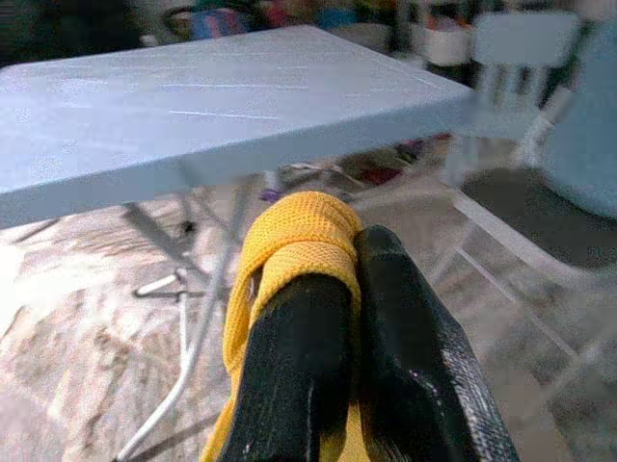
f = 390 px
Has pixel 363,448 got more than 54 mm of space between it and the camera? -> Yes
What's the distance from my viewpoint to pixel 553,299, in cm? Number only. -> 111
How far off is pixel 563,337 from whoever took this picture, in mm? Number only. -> 1001
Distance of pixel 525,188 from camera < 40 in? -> Yes
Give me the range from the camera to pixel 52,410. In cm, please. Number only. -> 96
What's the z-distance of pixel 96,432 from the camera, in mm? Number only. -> 900
